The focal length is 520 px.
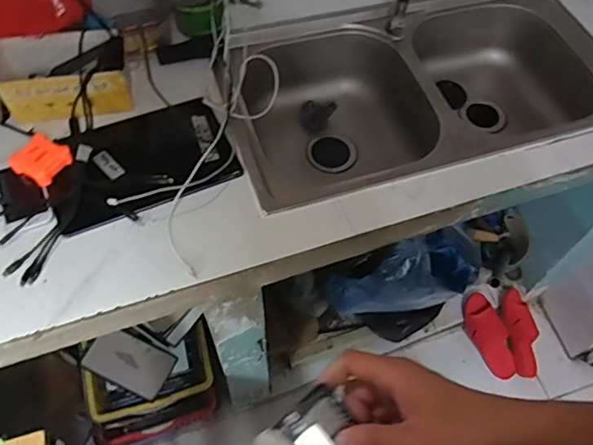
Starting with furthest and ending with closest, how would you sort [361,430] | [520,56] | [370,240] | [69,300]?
[520,56]
[370,240]
[69,300]
[361,430]

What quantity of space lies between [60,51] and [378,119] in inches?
23.42

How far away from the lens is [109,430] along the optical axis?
45.80 inches

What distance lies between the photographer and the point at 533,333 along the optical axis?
4.568ft

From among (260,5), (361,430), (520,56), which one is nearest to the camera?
(361,430)

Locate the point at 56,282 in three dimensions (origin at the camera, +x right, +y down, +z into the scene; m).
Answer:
(-0.327, 0.082, 0.747)

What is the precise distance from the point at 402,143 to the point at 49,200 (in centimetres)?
65.1

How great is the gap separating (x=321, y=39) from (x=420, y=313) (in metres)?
0.71

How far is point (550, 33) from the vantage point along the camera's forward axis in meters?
1.05

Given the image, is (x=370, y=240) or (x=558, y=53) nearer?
(x=370, y=240)

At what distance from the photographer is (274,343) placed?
4.416 ft

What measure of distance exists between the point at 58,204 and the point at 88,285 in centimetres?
13.5

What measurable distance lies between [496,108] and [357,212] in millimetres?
522

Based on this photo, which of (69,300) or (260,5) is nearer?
(69,300)

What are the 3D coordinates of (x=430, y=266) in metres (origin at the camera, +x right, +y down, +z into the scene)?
(0.295, 0.095, 1.135)

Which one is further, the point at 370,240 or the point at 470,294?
the point at 470,294

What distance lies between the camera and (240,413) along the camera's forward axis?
4.482ft

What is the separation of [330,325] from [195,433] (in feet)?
1.45

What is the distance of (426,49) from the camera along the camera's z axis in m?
1.19

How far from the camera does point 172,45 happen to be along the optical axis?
0.97 metres

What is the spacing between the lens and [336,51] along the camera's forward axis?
3.545 feet

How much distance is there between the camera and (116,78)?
831mm

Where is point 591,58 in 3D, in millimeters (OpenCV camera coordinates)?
(585, -324, 989)
